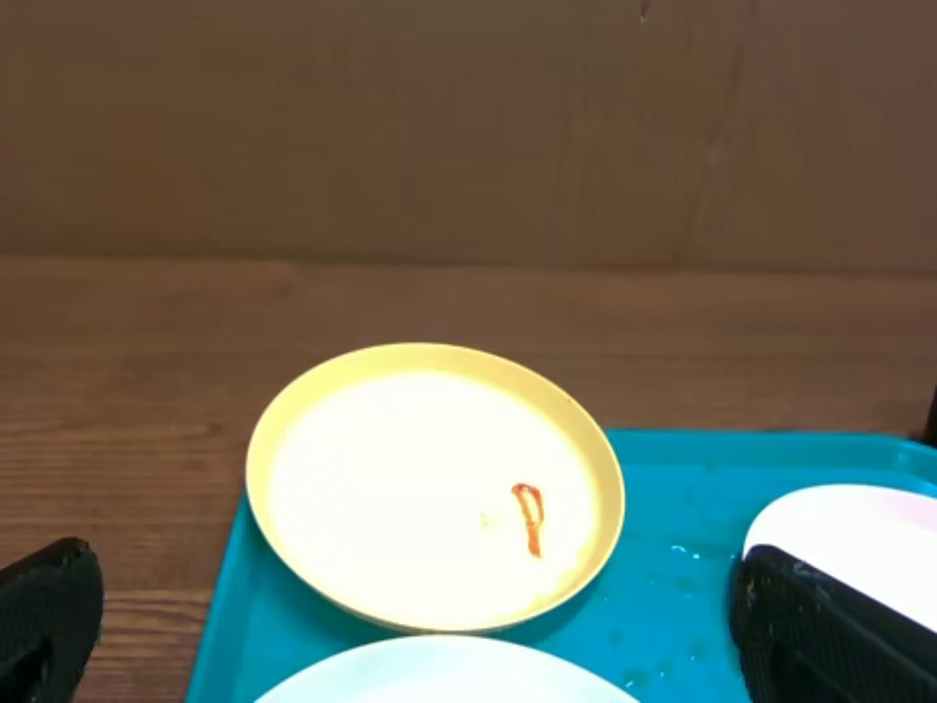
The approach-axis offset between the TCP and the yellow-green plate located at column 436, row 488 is 0.20 m.
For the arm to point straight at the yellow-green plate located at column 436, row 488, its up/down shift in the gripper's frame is 0.15 m down.
